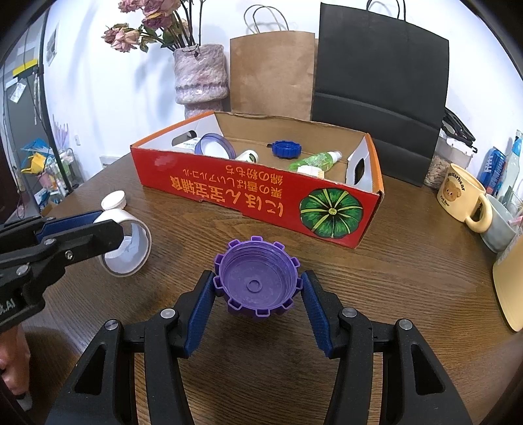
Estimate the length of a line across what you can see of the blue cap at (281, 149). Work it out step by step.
Real size: about 5.2 cm
Edge pixels: (271, 148), (301, 151)
Size in the image = sqrt((301 - 271)^2 + (151 - 148)^2) = 30 px
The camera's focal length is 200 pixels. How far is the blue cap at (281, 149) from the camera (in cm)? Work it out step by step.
Distance = focal length * real size / size in the image = 200 * 5.2 / 30 = 34.7 cm
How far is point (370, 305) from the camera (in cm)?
14.2
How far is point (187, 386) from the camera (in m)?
0.096
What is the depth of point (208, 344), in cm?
12.2
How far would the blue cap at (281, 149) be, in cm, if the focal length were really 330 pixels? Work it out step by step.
Distance = focal length * real size / size in the image = 330 * 5.2 / 30 = 57.2 cm
